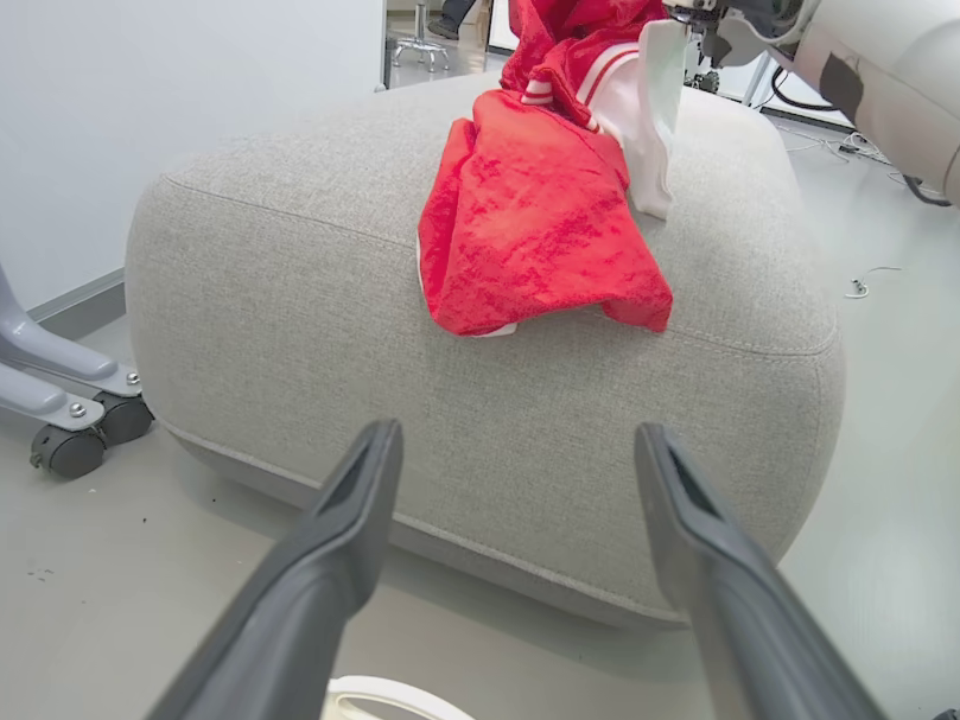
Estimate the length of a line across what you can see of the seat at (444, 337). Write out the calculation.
Physical size ~ 52.6 cm
Endpoints: (127, 307), (845, 376)
Size in the image = sqrt((845 - 127)**2 + (376 - 307)**2) = 721 px
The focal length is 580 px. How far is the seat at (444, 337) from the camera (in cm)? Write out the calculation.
Depth = focal length * physical size / size in the image = 580 * 52.6 / 721 = 42.3 cm
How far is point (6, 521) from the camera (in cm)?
53.7
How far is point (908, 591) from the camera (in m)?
0.658
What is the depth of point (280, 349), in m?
0.411
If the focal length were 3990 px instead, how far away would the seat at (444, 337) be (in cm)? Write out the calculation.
Depth = focal length * physical size / size in the image = 3990 * 52.6 / 721 = 291.1 cm
